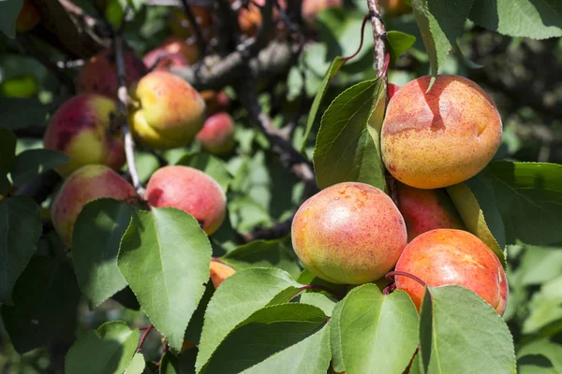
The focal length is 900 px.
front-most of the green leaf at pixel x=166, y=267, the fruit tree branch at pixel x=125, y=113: the green leaf
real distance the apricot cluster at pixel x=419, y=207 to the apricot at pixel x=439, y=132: 40 millimeters
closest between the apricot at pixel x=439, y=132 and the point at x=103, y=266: the apricot at pixel x=439, y=132
